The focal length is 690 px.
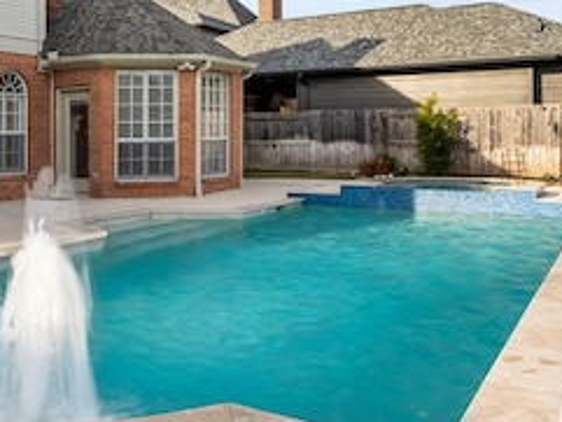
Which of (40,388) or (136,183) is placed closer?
(40,388)

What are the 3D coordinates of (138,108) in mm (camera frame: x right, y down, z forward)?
(-3317, -2382, 15513)

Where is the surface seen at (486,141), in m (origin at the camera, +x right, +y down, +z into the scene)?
(5.78, -2.16, 22.11)

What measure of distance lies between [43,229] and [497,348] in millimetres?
6372

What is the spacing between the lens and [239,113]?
18.2 metres

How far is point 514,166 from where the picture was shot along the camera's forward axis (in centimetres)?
2206

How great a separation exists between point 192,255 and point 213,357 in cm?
438

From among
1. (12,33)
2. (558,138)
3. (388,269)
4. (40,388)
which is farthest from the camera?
(558,138)

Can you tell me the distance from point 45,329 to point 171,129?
10.2 metres

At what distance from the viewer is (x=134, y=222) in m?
12.5

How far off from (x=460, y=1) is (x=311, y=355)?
23.2 metres

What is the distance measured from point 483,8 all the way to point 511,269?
59.8ft

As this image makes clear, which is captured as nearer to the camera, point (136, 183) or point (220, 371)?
point (220, 371)

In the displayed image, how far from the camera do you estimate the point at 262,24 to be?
2929 cm

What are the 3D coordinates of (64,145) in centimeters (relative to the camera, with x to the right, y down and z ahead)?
(-523, -157, 1585)

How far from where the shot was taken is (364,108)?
24979 mm

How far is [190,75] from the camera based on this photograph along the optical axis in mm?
15776

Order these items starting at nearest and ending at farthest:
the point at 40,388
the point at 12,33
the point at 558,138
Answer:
1. the point at 40,388
2. the point at 12,33
3. the point at 558,138

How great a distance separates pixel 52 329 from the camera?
618 cm

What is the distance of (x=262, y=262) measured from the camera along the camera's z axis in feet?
33.4

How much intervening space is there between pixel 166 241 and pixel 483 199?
7273 millimetres

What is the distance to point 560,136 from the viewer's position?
2169 centimetres
